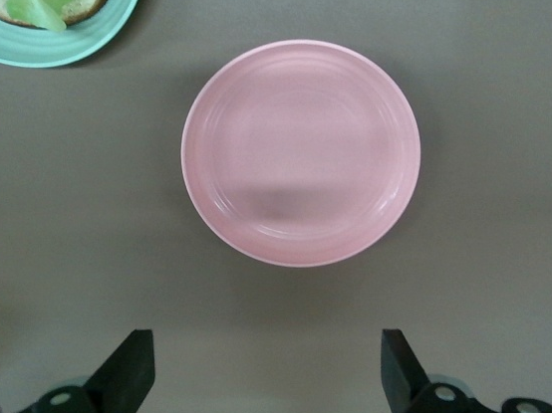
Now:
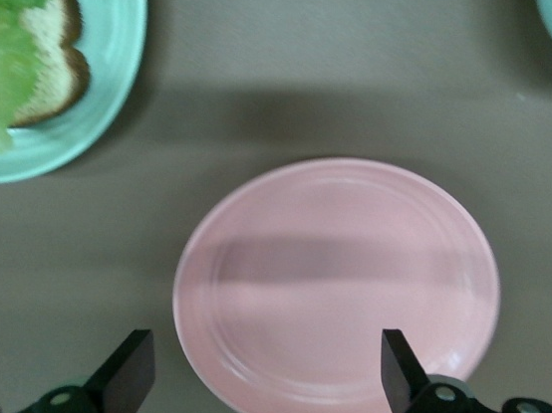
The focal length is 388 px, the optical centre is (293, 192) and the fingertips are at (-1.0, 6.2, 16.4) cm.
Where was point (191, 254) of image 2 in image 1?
[193, 118]
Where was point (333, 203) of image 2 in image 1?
[296, 77]
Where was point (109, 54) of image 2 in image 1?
out of view
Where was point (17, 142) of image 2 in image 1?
[61, 38]
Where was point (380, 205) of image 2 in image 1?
[330, 78]
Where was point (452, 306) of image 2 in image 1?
[388, 158]
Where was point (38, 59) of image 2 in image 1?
out of view
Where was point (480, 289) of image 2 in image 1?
[407, 144]
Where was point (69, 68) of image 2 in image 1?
out of view
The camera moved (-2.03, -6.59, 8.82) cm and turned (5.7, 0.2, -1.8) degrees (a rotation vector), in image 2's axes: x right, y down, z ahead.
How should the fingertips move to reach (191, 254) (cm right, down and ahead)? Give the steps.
In image 1: (193, 118)
Lens distortion: small
Without the rotation = (193, 118) rotated by (-5.7, -0.2, 1.8) degrees = (195, 154)
Disparity in y = 154 - 254 = -100 px
Pixels from centre = 154 - 192 = -38 px
Depth = (focal length * move down - pixels from centre * move ahead) / disparity = (388 * (-6.59) - (-38) * 8.82) / (-100) = (-2556.92 - (-335.16)) / (-100) = -2221.76 / (-100) = 22.2 cm
Right of the camera = (x - centre x) * depth / focal length = (191 - 293) * 22.2 / 388 = -5.8 cm
Down from the camera = (y - centre y) * depth / focal length = (254 - 192) * 22.2 / 388 = 3.5 cm
Offset = (right, down, depth) - fingertips = (-5.8, 3.5, 22.2) - (-1.0, 6.2, 16.4) = (-4.8, -2.7, 5.8) cm
Would the fingertips close on that exact spot? no
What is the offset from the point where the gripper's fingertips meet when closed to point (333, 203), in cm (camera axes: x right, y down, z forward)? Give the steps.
In image 1: (296, 77)
Lens distortion: small
Without the rotation = (296, 77) rotated by (-5.7, -0.2, 1.8) degrees = (298, 118)
Disparity in y = 118 - 203 = -85 px
Pixels from centre = 118 - 192 = -74 px
Depth = (focal length * move down - pixels from centre * move ahead) / disparity = (388 * (-6.59) - (-74) * 8.82) / (-85) = (-2556.92 - (-652.68)) / (-85) = -1904.24 / (-85) = 22.4 cm
Right of the camera = (x - centre x) * depth / focal length = (333 - 293) * 22.4 / 388 = 2.3 cm
Down from the camera = (y - centre y) * depth / focal length = (203 - 192) * 22.4 / 388 = 0.6 cm
Offset = (right, down, depth) - fingertips = (2.3, 0.6, 22.4) - (-1.0, 6.2, 16.4) = (3.3, -5.6, 6.0) cm
Would the fingertips close on that exact spot? no
